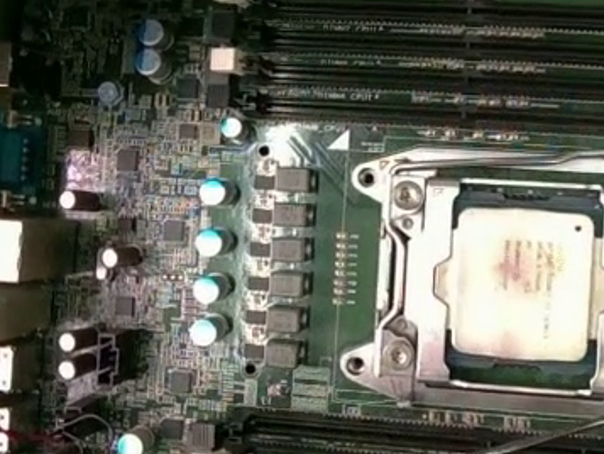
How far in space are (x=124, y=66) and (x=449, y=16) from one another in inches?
3.99

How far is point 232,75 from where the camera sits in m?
0.193

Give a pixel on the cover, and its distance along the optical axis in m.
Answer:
[415, 280], 0.191 m

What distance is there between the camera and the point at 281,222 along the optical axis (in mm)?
198

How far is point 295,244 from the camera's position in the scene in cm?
19.8

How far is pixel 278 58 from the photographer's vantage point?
20.2 centimetres

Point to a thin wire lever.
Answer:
[559,432]

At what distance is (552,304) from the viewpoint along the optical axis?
0.181 metres

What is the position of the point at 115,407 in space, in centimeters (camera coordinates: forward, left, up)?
(21.8, 5.7, -5.6)

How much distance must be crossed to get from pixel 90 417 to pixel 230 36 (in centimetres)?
12.0

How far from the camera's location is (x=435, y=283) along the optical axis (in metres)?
0.190

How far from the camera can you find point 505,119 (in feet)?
0.612

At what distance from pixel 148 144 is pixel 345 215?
6.6 centimetres

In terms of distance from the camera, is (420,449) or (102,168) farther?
(102,168)

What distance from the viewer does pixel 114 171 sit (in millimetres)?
216

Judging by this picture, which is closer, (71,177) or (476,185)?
(476,185)

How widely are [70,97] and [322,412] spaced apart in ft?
0.410

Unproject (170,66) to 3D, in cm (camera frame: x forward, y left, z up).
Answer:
(21.0, 4.0, 4.9)
